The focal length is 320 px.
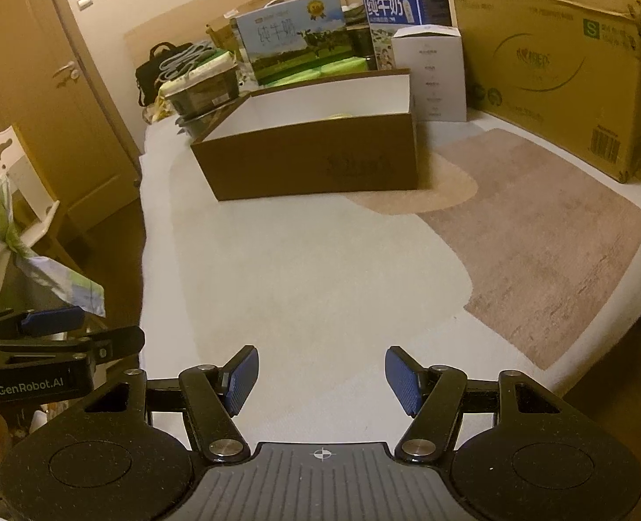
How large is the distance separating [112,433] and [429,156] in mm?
550

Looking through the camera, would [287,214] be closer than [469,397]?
No

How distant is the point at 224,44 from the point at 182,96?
98.3cm

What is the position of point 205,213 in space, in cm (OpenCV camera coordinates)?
(-20.0, -8.3, 54.8)

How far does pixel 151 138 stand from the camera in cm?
105.2

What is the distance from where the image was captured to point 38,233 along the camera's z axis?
3.395 ft

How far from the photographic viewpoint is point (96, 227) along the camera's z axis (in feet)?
5.883

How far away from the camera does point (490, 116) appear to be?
1.899 ft

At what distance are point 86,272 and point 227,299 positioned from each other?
60.53 inches

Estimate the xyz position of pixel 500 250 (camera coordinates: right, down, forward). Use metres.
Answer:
(0.209, -0.013, 0.342)

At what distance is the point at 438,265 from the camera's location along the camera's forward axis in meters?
0.352

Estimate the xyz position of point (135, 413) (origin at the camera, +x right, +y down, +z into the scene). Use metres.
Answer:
(-0.043, 0.035, 0.061)

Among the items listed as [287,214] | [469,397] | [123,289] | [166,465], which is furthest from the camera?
[123,289]

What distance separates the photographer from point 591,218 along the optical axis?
333mm

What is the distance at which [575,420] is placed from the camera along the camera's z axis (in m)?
0.053

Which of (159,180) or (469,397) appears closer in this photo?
(469,397)

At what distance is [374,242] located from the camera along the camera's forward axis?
40.0cm

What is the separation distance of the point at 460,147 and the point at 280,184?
0.314 meters

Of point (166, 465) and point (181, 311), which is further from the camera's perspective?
point (181, 311)

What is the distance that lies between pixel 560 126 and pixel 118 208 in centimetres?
222.4

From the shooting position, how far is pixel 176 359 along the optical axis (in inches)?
13.64

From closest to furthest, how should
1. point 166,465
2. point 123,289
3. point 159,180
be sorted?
point 166,465
point 159,180
point 123,289

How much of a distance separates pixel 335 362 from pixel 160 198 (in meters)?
0.556
